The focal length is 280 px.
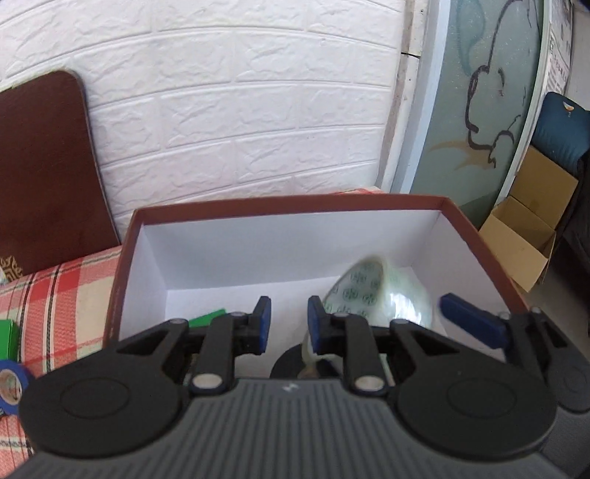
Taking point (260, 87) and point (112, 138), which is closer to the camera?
point (112, 138)

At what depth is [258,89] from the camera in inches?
12.75

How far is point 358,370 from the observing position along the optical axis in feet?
0.214

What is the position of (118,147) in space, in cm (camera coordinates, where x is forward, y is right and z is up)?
(27.3, -20.6, 10.9)

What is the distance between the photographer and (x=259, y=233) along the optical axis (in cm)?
22.6

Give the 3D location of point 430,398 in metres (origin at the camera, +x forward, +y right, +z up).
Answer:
(0.051, 0.034, -0.038)

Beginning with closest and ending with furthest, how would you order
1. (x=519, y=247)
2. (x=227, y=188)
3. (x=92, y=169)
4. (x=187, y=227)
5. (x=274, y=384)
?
(x=274, y=384) → (x=187, y=227) → (x=92, y=169) → (x=227, y=188) → (x=519, y=247)

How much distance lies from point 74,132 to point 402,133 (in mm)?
534

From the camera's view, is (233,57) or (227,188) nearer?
(233,57)

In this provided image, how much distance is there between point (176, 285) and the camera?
25.4 cm

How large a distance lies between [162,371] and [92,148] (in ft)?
0.950

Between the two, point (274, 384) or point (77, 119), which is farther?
point (77, 119)

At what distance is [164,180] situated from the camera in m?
0.333

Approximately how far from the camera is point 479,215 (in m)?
1.025

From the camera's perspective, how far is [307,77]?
34.3cm

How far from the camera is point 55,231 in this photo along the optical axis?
255 mm

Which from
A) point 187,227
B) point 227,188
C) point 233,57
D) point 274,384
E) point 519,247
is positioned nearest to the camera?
point 274,384

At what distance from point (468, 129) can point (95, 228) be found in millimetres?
848

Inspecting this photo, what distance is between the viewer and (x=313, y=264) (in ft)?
0.884

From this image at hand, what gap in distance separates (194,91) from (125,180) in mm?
141

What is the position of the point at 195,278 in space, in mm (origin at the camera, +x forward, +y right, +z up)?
(252, -89, -39)

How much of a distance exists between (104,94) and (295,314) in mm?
318

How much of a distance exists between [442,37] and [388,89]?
0.537 ft
